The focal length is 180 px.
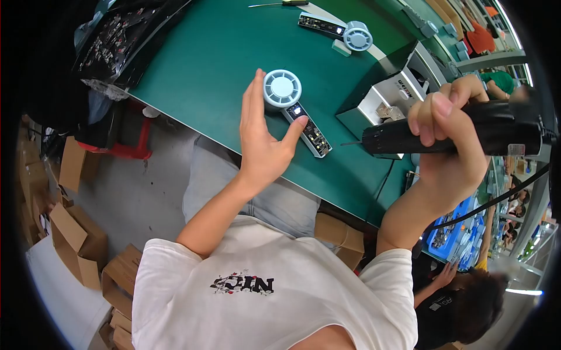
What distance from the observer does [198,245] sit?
0.941 ft

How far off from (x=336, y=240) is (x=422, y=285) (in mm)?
510

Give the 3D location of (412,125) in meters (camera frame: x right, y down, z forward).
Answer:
(0.100, -0.042, 0.118)

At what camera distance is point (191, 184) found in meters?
0.498

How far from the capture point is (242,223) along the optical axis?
0.409m

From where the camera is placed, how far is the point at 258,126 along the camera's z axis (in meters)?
0.213

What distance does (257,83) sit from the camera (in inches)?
8.15

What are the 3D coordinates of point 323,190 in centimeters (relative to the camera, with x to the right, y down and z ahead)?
(6.0, 2.6, 32.8)

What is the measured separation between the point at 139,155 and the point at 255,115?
105.9 centimetres

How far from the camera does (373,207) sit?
0.360m

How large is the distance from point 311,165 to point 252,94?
16.1cm

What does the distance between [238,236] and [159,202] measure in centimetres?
90.2

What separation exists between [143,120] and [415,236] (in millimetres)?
1220

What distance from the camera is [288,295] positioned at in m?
0.218

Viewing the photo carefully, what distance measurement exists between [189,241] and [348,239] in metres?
0.776

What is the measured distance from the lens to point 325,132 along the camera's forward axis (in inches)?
12.39

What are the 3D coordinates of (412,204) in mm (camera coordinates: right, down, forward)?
(168, 38, 203)

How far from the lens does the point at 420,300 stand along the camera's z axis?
0.514m
